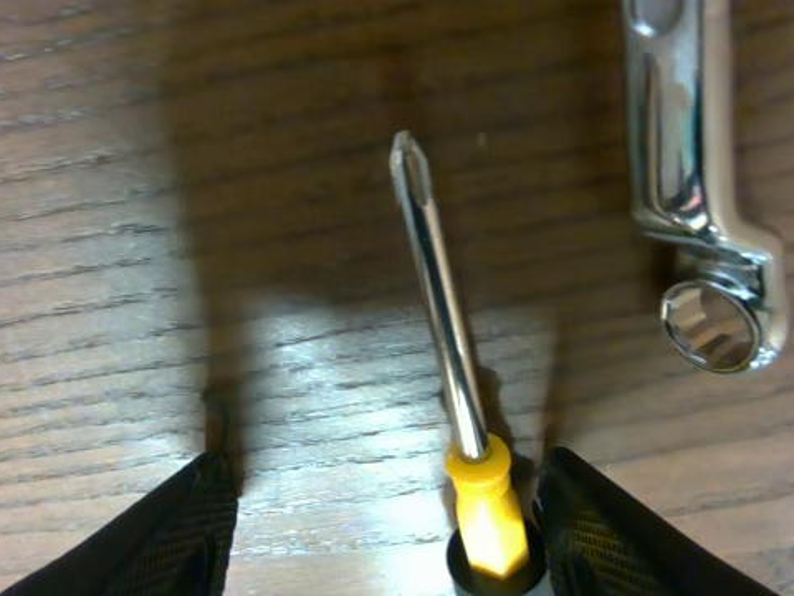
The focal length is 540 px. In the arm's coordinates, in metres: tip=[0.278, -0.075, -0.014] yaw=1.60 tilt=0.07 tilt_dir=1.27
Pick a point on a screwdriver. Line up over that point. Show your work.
Screwdriver: at (478, 454)
Going straight down, the gripper lands at: (381, 474)
Gap right in the picture ≈ 0.015 m
Gap up in the picture ≈ 0.012 m
Picture right, in the arm's axes = (cos(yaw), sin(yaw)) = (cos(1.60), sin(1.60)) = (-0.029, 1.000)
Picture up, in the arm's axes = (-sin(yaw), cos(yaw)) = (-1.000, -0.029)
Move = gap right * picture right + gap up * picture up = 0.015 * (-0.029, 1.000) + 0.012 * (-1.000, -0.029) = (-0.012, 0.015) m
Target = tip + move = (0.278, -0.075) + (-0.012, 0.015) = (0.266, -0.060) m
Length of the move = sqrt((-0.012)^2 + 0.015^2) = 0.019 m
Already lined up (within 0.02 m)? 0.019 < 0.02, so yes
